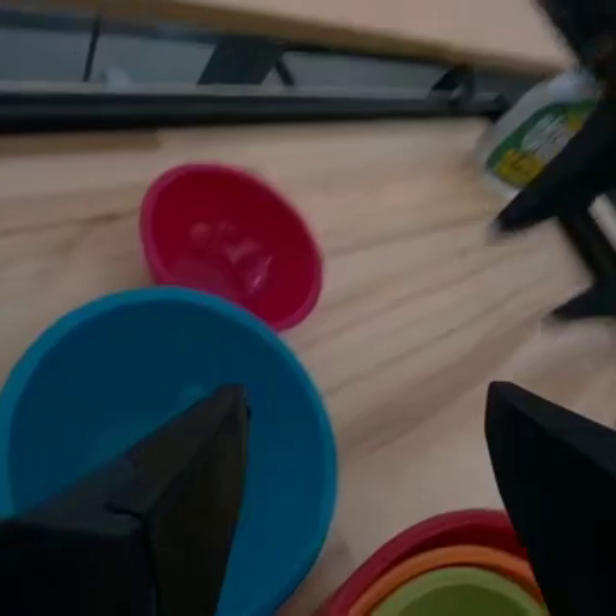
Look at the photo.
Q: Because of the lime green bowl at (467, 591), which side of the frame is the risky lane, right or left?
a) left
b) right
A: b
Q: Trimming one side off the image so that the lime green bowl at (467, 591) stays in, which side goes, the left or right?
a) left
b) right
A: a
